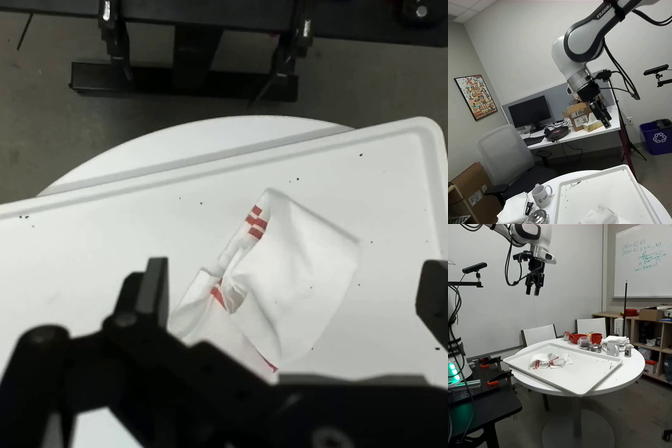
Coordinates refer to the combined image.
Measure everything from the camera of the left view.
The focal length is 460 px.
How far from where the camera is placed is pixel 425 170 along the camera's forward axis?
0.609 meters

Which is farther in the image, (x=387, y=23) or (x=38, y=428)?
(x=387, y=23)

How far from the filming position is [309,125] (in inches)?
23.56

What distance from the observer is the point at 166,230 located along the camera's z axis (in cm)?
59.1

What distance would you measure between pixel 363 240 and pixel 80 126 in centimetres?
102.2

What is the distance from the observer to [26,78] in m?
1.338

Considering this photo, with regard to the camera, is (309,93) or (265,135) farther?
(309,93)

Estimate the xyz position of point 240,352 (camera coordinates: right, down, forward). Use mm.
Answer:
(21, 168, 596)

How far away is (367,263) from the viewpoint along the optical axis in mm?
613

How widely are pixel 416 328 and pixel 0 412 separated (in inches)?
24.71

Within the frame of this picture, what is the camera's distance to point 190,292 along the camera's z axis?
23.56 inches

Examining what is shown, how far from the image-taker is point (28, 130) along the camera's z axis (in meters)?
1.352

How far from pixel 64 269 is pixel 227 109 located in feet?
3.022

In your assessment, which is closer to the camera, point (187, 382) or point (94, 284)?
point (187, 382)

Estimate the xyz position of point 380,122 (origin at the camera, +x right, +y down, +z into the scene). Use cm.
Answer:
(47.3, -30.9, 140.5)

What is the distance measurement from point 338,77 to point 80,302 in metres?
1.093

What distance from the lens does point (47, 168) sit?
1.366 meters
